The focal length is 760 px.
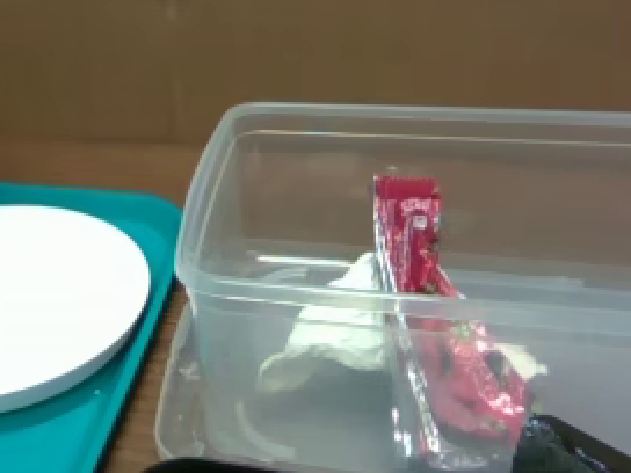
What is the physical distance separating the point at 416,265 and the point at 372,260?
0.116 feet

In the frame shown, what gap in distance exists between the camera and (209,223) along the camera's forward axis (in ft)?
1.076

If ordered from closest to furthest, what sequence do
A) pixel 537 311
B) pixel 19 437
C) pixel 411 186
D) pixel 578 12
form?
pixel 537 311 → pixel 19 437 → pixel 411 186 → pixel 578 12

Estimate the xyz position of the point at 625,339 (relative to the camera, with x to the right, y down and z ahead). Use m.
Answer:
(0.100, 0.033, 0.281)

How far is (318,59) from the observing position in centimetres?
58.7

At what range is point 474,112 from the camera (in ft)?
1.401

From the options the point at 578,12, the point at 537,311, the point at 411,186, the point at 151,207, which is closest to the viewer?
the point at 537,311

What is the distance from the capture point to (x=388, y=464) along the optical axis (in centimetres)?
33.1

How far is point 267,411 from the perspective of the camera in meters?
0.342

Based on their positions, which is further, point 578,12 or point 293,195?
point 578,12

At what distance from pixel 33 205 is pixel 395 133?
227 millimetres

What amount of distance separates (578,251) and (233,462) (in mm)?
271

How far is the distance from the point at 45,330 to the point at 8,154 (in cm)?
26.9

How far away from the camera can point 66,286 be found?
1.357 ft

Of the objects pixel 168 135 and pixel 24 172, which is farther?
pixel 168 135

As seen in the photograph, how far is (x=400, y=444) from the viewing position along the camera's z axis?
32.4cm

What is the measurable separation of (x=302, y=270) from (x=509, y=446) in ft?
0.577

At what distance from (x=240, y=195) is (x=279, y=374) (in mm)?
125

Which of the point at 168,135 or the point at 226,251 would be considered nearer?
the point at 226,251

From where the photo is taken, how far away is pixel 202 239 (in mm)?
307

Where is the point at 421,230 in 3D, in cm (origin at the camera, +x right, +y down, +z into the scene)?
(4.4, -0.3, 35.1)

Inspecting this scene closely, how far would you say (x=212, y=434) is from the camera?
0.338 m

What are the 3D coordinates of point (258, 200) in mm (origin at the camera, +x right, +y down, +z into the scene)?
(-34, -21, 442)
